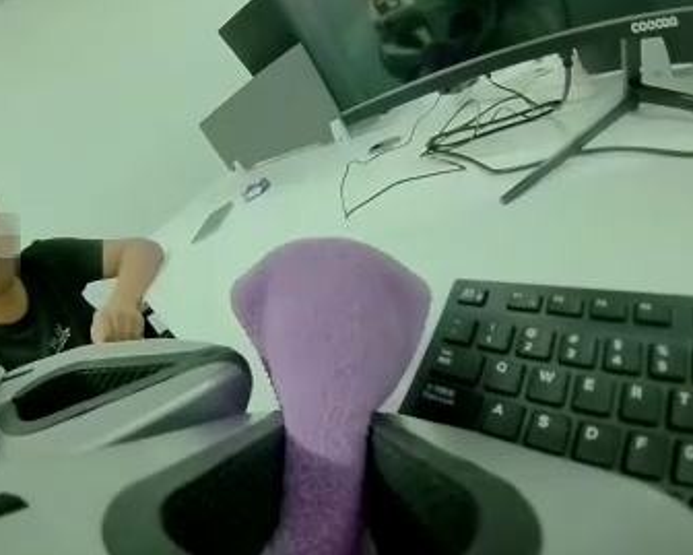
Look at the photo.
> Which is at less depth: point x=592, y=164 or point x=512, y=364?
point x=512, y=364
> How much distance separates the camera from the purple cloth, in cm? Just the number.
9.4
> How far away from the viewer does point x=62, y=277 sit, in cm? Just the number.
58.0
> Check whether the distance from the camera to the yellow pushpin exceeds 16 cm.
Can't see any yellow pushpin.
